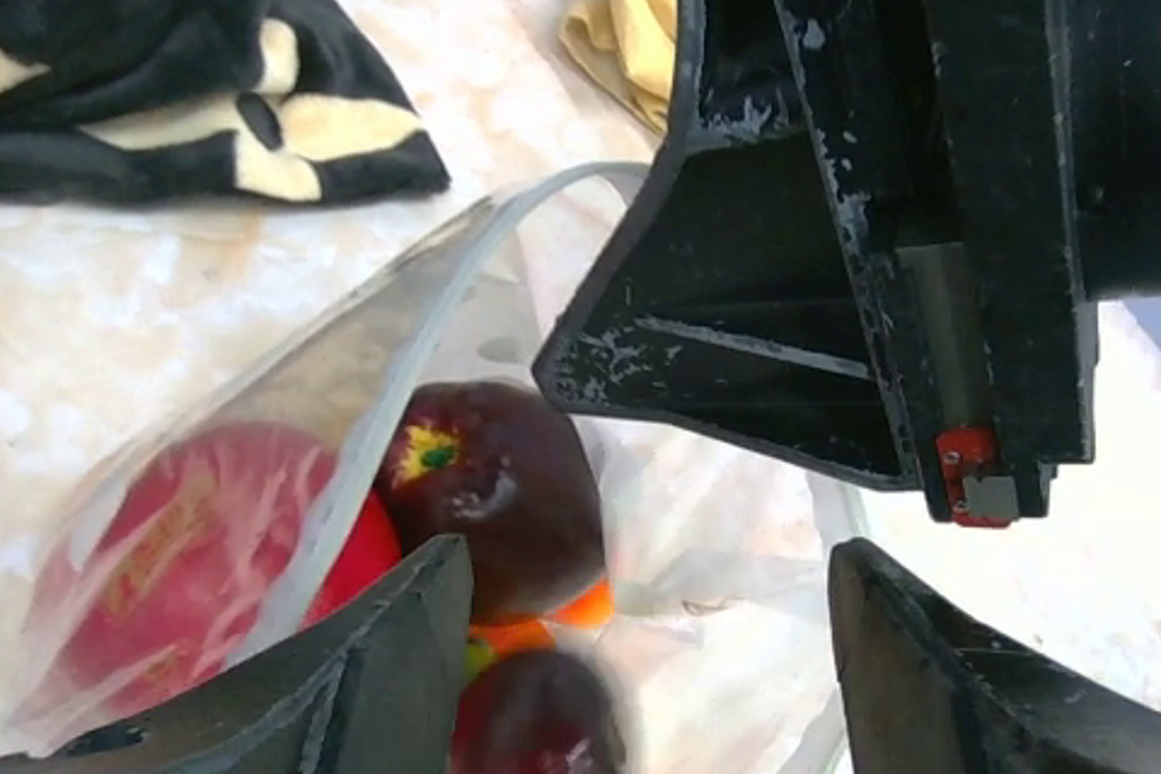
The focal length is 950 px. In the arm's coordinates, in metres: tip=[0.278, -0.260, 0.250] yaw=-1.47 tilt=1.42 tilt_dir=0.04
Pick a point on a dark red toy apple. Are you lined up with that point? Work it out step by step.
Dark red toy apple: at (540, 760)
Spot straight below the gripper: (522, 687)
Offset right in the image: about 0.004 m
Offset up in the image: about -0.016 m
Image right, in the arm's axes = (cos(yaw), sin(yaw)) = (cos(-1.47), sin(-1.47)) = (0.101, -0.995)
Image up, in the arm's axes = (-sin(yaw), cos(yaw)) = (0.995, 0.101)
Move = offset right * image right + offset up * image up = 0.004 * (0.101, -0.995) + (-0.016) * (0.995, 0.101) = (-0.016, -0.006) m
Target = tip + move = (0.278, -0.260) + (-0.016, -0.006) = (0.262, -0.266) m
Length of the move = sqrt((-0.016)^2 + (-0.006)^2) = 0.017 m
Lined up (within 0.02 m)? 0.017 < 0.02, so yes
